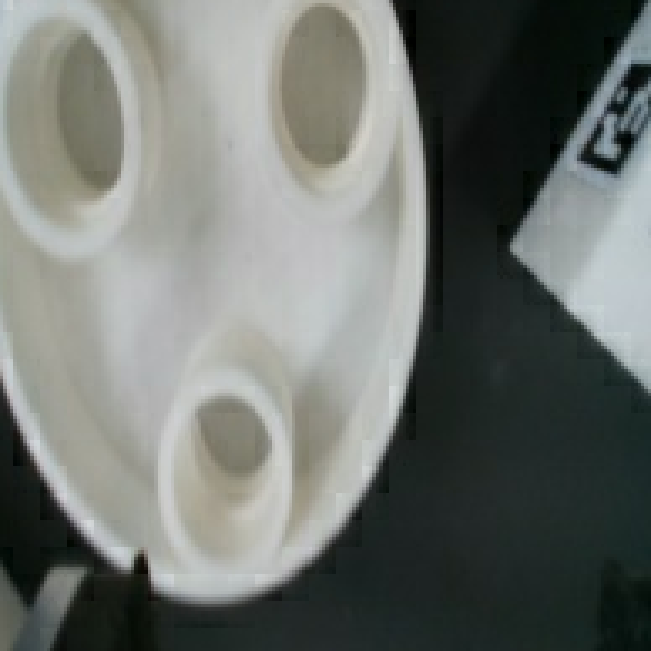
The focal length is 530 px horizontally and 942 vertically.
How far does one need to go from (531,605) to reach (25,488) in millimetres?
158

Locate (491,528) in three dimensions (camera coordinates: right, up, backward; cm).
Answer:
(5.3, -3.6, -16.7)

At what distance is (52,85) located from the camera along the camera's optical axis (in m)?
0.136

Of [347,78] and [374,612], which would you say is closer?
[347,78]

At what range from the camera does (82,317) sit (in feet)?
0.485

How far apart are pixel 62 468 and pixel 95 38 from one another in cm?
5.8

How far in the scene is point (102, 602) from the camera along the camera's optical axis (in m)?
0.075

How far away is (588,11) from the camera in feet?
0.473

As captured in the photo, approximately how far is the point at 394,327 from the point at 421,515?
4.7cm

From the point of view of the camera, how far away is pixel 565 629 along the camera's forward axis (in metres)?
0.174

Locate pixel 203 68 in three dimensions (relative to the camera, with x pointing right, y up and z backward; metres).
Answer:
(-0.032, 0.038, -0.141)

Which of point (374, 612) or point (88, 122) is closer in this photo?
point (88, 122)

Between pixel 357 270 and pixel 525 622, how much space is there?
0.090 meters

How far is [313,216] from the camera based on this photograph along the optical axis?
12.1cm

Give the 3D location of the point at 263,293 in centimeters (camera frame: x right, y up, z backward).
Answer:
(-1.7, 0.5, -15.0)

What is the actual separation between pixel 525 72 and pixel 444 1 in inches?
1.00

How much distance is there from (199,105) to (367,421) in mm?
65

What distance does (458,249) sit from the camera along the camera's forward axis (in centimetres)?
15.3

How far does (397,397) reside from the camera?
129mm

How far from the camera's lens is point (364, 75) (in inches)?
5.61

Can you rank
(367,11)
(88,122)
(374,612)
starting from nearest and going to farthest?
(367,11), (88,122), (374,612)

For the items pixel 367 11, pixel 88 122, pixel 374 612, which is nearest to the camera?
pixel 367 11

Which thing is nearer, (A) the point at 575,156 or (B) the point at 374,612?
(A) the point at 575,156
